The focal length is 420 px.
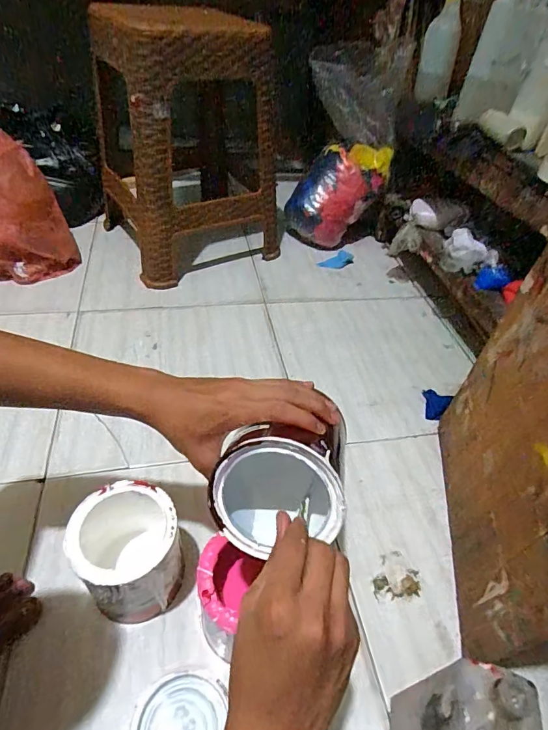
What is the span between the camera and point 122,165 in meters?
1.11

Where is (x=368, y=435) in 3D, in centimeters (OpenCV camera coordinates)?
(16.4, 12.2, 73.4)

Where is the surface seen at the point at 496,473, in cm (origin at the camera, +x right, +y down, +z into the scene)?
(27.2, 13.3, 51.9)

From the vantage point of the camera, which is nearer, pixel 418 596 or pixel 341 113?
pixel 418 596

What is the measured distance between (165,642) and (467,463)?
1.465 feet

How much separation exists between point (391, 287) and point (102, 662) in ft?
3.19

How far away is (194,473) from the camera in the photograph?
63.7 cm

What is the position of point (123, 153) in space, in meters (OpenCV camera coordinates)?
(-0.380, -0.537, 1.076)

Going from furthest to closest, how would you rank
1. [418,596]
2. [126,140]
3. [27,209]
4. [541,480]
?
[126,140], [27,209], [418,596], [541,480]

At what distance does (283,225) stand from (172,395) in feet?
2.93

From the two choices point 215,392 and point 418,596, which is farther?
point 418,596

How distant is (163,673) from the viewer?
464 millimetres

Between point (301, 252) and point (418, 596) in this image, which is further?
point (301, 252)

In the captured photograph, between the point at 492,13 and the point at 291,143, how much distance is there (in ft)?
1.61

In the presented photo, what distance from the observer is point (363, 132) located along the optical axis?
1.08 metres

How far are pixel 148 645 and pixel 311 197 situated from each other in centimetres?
98.5

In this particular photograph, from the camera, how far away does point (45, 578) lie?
525mm

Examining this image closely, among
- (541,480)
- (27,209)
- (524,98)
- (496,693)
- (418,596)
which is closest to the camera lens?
(496,693)

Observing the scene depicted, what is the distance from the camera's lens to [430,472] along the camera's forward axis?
26.90 inches

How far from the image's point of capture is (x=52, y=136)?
3.475 ft

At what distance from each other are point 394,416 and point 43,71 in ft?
3.47

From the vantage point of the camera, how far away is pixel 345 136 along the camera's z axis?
1.09m

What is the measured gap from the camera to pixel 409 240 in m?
1.00
